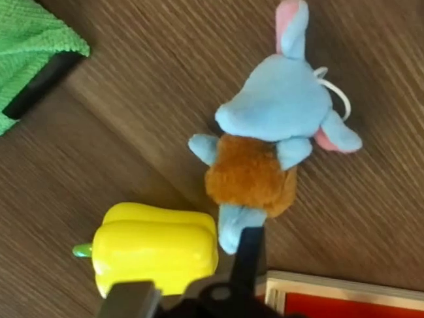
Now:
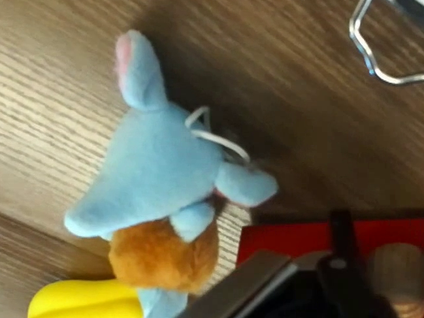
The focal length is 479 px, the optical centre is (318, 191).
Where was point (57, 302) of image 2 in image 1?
[133, 214]
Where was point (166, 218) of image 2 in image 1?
[276, 143]
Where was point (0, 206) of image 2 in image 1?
[114, 120]
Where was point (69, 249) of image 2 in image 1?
[153, 176]
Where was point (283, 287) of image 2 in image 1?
on the gripper
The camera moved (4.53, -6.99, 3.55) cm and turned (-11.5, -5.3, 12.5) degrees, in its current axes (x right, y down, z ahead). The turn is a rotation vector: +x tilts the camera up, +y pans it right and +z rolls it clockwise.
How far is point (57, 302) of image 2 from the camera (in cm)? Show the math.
Same point in image 1: (133, 214)
Lens distortion: small
Corrected for the turn = (133, 214) rotated by (11.5, 5.3, -12.5) degrees = (180, 153)
Parallax in y = 153 - 302 = -149 px
Pixels from centre = 153 - 191 = -38 px
Depth = (focal length · move down - pixels from centre · move ahead) / parallax = (479 · (-6.99) - (-38) · 3.55) / (-149) = (-3348.21 - (-134.9)) / (-149) = -3213.31 / (-149) = 21.6 cm
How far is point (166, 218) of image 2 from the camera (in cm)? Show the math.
Same point in image 1: (276, 143)
Lens distortion: small
Corrected for the turn = (276, 143) rotated by (11.5, 5.3, -12.5) degrees = (299, 50)
Parallax in y = 50 - 218 = -168 px
Pixels from centre = 50 - 191 = -141 px
Depth = (focal length · move down - pixels from centre · move ahead) / parallax = (479 · (-6.99) - (-141) · 3.55) / (-168) = (-3348.21 - (-500.55)) / (-168) = -2847.66 / (-168) = 17.0 cm
